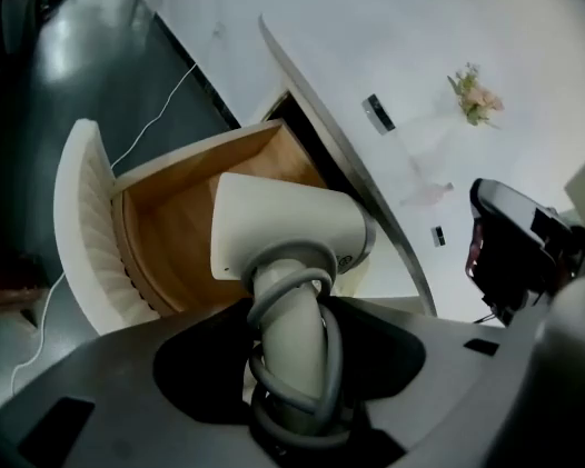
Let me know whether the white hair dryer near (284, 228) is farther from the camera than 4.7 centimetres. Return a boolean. true
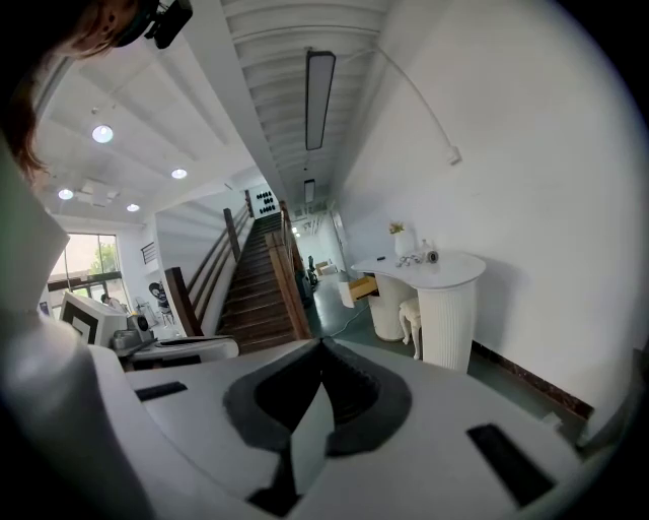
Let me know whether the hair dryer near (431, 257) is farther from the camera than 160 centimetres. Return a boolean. false
